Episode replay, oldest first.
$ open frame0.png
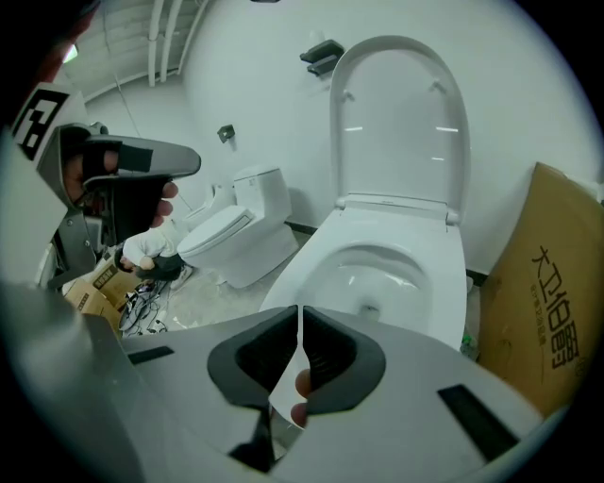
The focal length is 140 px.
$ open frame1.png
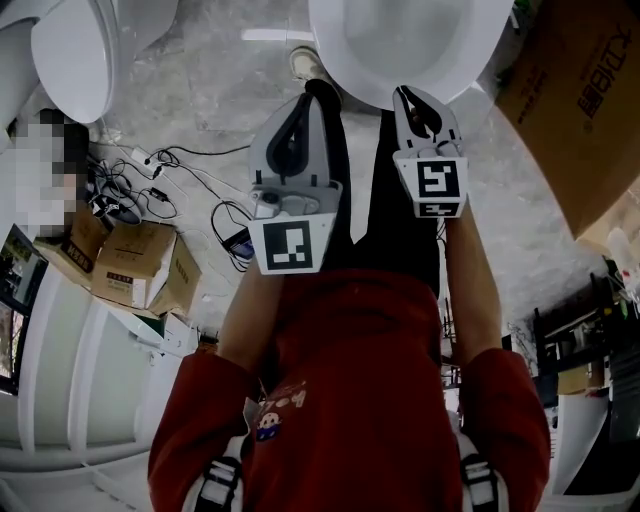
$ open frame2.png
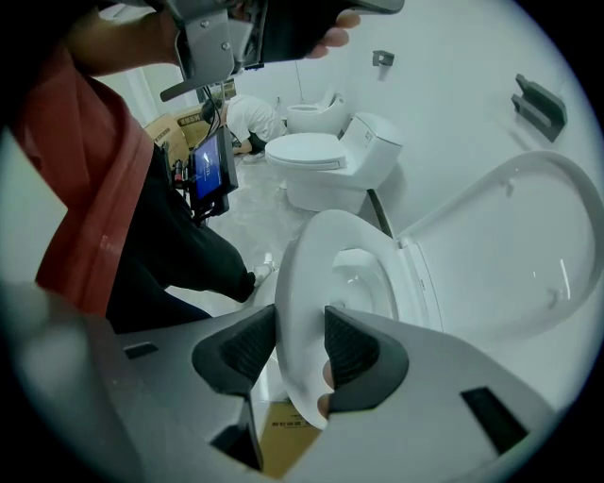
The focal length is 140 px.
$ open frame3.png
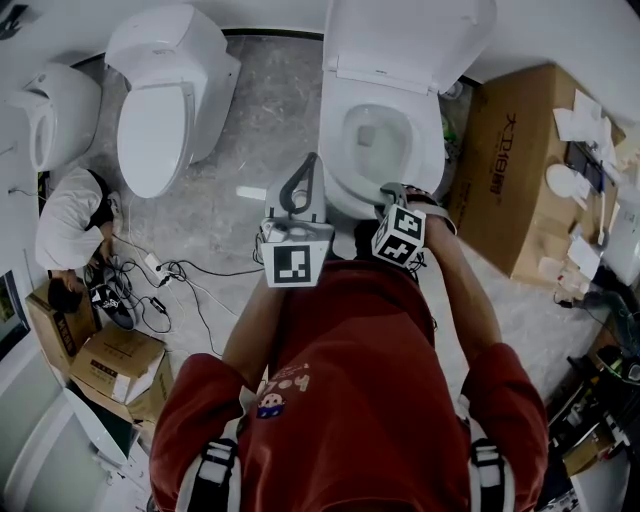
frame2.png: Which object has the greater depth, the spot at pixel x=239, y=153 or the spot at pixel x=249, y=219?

The spot at pixel x=239, y=153

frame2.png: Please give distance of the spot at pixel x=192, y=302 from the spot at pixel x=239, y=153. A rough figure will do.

1413 mm

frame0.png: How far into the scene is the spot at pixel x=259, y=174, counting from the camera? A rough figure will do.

671 mm

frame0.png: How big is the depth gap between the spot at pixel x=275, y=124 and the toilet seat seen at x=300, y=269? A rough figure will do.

449 mm

